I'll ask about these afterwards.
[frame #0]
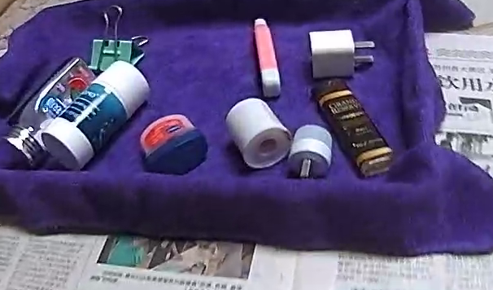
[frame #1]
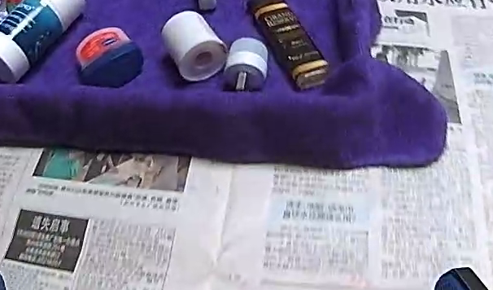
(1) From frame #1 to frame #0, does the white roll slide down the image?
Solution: yes
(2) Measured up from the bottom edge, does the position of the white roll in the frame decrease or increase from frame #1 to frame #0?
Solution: decrease
